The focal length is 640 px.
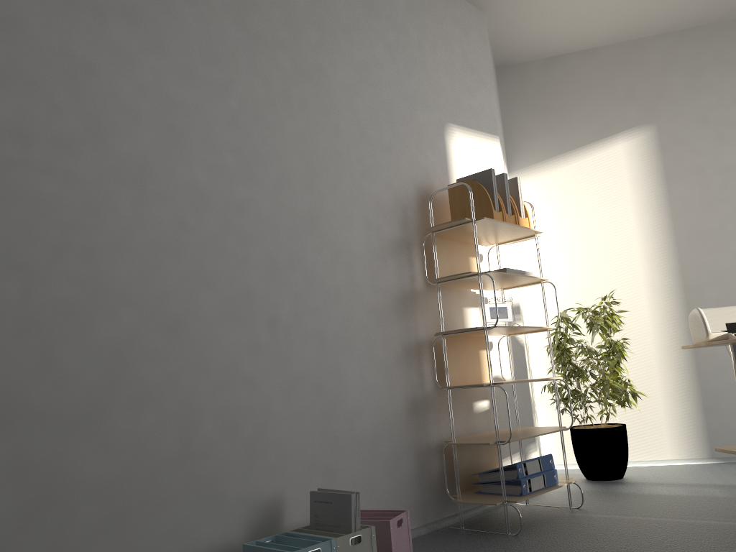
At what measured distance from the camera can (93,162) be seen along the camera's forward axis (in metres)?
2.03

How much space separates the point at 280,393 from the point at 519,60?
3.50 m

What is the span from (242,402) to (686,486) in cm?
253

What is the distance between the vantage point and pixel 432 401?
3.06m

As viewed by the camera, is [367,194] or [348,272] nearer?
[348,272]

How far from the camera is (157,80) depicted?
7.40 ft

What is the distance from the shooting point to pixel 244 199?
244 centimetres

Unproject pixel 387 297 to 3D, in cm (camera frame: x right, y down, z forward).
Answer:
(9, 10, 296)

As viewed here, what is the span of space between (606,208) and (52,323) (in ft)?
12.4

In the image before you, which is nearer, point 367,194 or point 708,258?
point 367,194

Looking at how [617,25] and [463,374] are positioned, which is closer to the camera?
[463,374]

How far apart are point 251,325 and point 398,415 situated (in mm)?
880

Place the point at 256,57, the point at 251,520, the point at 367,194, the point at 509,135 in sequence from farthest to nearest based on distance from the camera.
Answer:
the point at 509,135, the point at 367,194, the point at 256,57, the point at 251,520

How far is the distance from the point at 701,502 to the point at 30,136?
3178 mm

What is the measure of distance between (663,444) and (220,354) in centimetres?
327

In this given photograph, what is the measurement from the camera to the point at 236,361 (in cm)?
229

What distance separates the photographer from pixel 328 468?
2518mm

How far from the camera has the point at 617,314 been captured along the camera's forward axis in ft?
14.5

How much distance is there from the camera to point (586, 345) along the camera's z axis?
14.6 feet

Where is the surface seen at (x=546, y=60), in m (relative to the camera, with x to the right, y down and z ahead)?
(1.35, -1.62, 4.80)

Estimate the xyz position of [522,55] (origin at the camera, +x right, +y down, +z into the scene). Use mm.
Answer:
(1154, -1642, 4749)

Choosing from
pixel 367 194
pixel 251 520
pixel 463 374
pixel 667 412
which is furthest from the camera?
pixel 667 412

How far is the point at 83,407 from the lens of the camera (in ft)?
6.15
